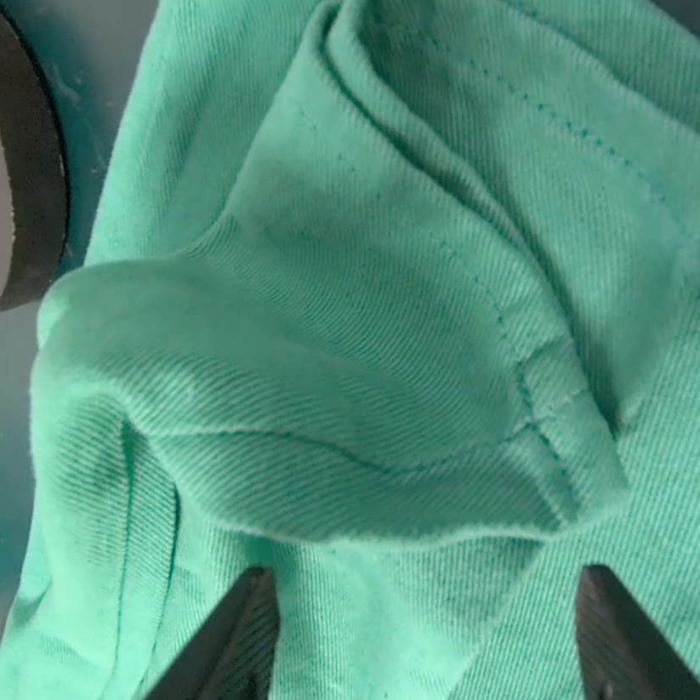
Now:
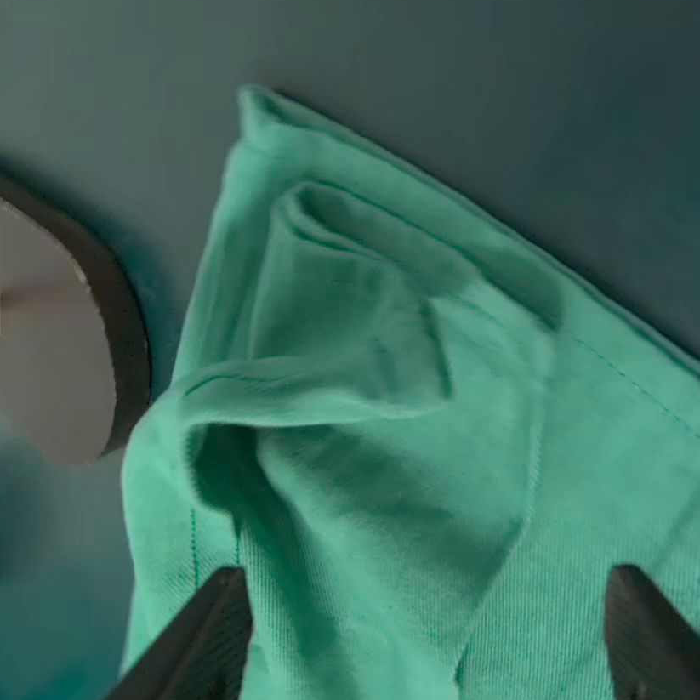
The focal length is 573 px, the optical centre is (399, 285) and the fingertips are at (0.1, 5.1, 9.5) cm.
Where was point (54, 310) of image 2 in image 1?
out of view
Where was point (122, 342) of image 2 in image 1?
[27, 157]
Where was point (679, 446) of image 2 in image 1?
out of view
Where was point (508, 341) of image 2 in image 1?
[627, 195]
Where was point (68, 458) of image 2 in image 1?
out of view
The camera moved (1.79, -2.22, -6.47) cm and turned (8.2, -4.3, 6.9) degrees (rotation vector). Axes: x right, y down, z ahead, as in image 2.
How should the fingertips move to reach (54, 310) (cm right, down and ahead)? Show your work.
Match in image 1: out of view, so can't triangulate
Estimated depth ≈ 27.4 cm
Right of the camera = (x - centre x) * depth / focal length = (54 - 399) * 27.4 / 573 = -16.5 cm
Down from the camera = (y - centre y) * depth / focal length = (310 - 285) * 27.4 / 573 = 1.2 cm
Offset = (right, down, depth) - fingertips = (-16.5, 1.2, 27.4) - (0.1, 5.1, 9.5) = (-16.6, -3.9, 17.9) cm
Between the fingers? no
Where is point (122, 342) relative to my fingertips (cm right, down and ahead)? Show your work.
Match in image 1: (27, 157)
Lens distortion: small, but non-square pixels can throw off triangulation
Estimated depth ≈ 26.5 cm
Right of the camera ≈ -12.8 cm
Down from the camera ≈ 2.4 cm
Offset = (right, down, depth) - fingertips = (-12.8, 2.4, 26.5) - (0.1, 5.1, 9.5) = (-12.9, -2.7, 17.0) cm
Between the fingers? no
